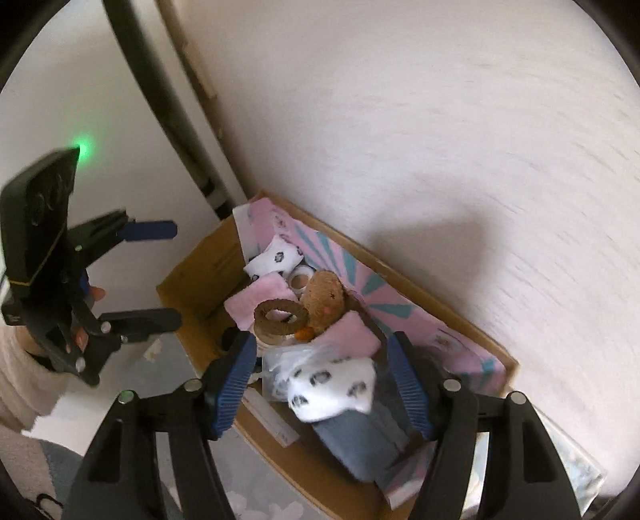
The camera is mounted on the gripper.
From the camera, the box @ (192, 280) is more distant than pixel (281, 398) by 84 mm.
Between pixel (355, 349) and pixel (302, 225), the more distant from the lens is pixel (302, 225).
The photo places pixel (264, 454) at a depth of 129 mm.
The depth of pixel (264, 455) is 128 mm.
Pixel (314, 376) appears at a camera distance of 154 mm.
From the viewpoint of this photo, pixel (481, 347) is 162 mm away.
